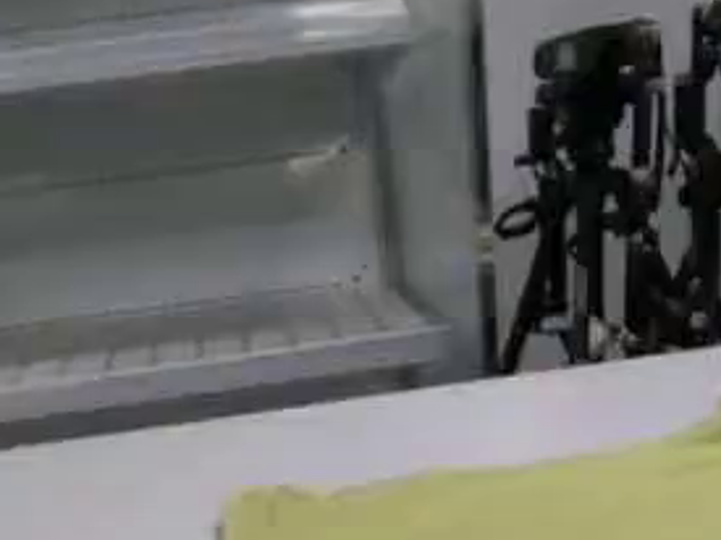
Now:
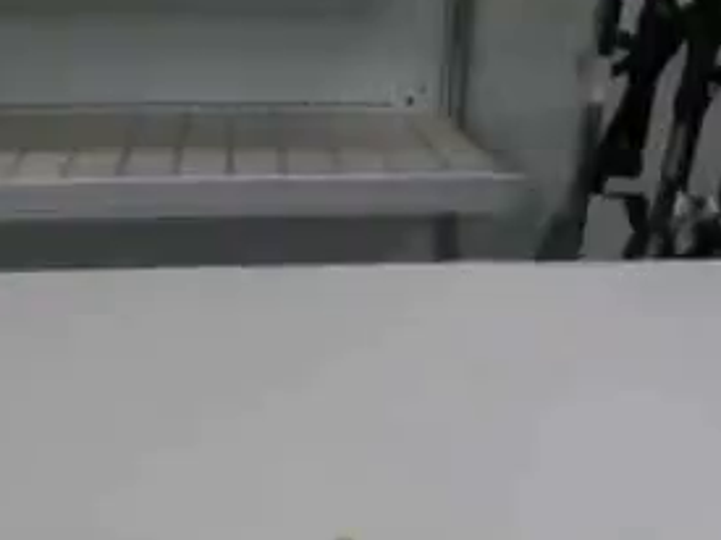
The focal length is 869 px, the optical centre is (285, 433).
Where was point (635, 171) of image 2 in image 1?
[563, 310]
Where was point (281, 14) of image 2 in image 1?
[237, 223]
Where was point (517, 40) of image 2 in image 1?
[428, 219]
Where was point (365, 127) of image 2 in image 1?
[318, 304]
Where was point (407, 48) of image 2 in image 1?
[348, 236]
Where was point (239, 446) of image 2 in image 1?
out of view
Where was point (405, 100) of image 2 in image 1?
[352, 279]
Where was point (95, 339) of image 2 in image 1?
[71, 485]
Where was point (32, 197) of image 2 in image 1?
[34, 399]
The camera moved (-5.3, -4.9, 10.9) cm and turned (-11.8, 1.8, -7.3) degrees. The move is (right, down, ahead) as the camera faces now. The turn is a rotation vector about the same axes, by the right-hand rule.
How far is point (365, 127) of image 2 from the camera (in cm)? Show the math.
In image 1: (318, 304)
Lens distortion: small
With the camera's turn undone = (318, 304) rotated by (11.8, -1.8, 7.3) degrees = (320, 117)
Shift in x = 320 - 365 = -45 px
Pixels from centre = 320 - 285 = 35 px
Depth = (focal length * move right - pixels from centre * move ahead) / shift = (869 * (-5.3) - 35 * 10.9) / (-45) = (-4605.7 - 381.5) / (-45) = -4987.2 / (-45) = 110.8 cm
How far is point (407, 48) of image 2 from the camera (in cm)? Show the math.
In image 1: (348, 236)
Lens distortion: small
With the camera's turn undone = (348, 236) rotated by (11.8, -1.8, 7.3) degrees = (362, 46)
Shift in x = 362 - 407 = -45 px
Pixels from centre = 362 - 285 = 77 px
Depth = (focal length * move right - pixels from centre * move ahead) / shift = (869 * (-5.3) - 77 * 10.9) / (-45) = (-4605.7 - 839.3) / (-45) = -5445 / (-45) = 121.0 cm
